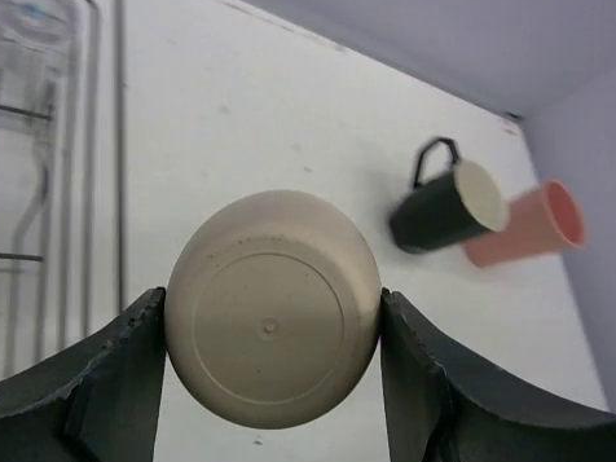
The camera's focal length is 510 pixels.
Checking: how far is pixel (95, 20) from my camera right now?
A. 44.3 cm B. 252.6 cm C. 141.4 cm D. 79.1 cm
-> A
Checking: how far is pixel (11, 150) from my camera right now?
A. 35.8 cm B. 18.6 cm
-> A
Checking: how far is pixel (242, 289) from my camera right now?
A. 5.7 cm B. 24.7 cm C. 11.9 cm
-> C
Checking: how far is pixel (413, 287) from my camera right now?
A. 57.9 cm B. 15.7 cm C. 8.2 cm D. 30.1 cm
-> A
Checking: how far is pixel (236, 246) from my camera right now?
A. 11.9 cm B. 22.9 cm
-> A
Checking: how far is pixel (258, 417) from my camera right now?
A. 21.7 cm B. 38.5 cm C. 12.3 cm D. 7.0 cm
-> C
